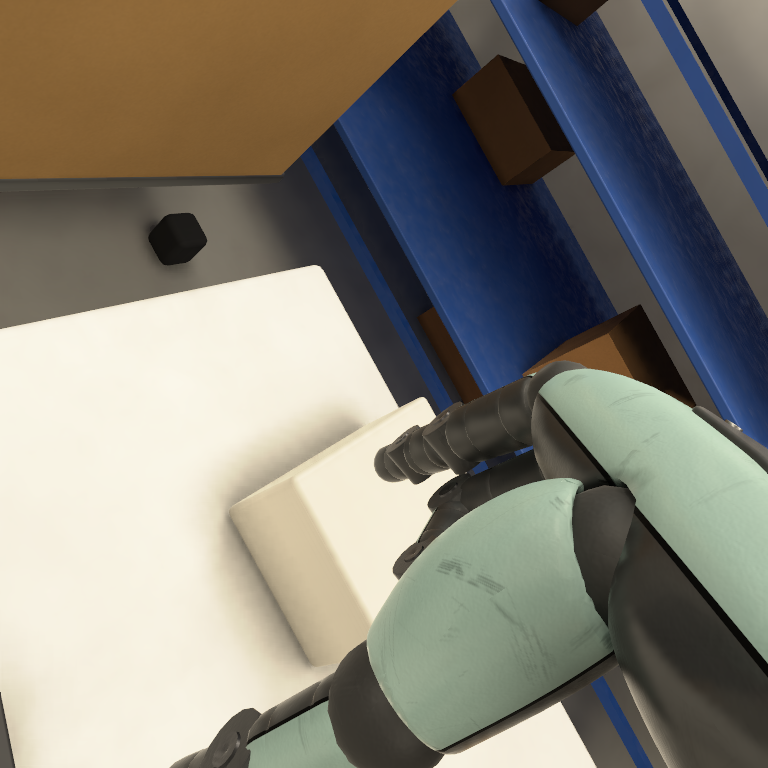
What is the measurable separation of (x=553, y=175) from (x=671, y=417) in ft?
11.112

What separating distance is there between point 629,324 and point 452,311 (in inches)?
22.37

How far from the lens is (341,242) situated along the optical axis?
2.297 metres

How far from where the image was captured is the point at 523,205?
2444 mm

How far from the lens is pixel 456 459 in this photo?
0.495 feet

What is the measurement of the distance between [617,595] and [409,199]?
1.786 meters

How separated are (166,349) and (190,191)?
5.052 feet

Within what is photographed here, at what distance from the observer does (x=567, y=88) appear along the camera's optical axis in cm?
147.4

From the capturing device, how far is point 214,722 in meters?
0.376

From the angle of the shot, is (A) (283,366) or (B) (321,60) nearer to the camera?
(A) (283,366)

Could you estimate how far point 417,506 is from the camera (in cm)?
46.8

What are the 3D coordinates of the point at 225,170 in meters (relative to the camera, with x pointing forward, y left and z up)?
(1.304, 0.335, 0.452)

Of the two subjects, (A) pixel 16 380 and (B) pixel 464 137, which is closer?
(A) pixel 16 380

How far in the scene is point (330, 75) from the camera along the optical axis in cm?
116.3

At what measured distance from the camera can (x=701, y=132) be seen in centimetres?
279.1

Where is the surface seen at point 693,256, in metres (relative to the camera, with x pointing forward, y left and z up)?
(1.797, -0.903, 0.372)

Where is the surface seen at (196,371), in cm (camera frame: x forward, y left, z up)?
(47.1, 14.3, 1.0)

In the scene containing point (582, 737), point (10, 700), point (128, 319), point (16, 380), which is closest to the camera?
point (10, 700)

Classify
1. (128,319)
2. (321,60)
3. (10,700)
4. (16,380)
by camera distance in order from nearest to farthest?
(10,700) < (16,380) < (128,319) < (321,60)

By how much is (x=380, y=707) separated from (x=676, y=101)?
3.314 m

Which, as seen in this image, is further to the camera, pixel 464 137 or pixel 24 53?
pixel 464 137

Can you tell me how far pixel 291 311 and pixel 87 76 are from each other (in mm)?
542

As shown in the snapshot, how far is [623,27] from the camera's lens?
9.306 feet
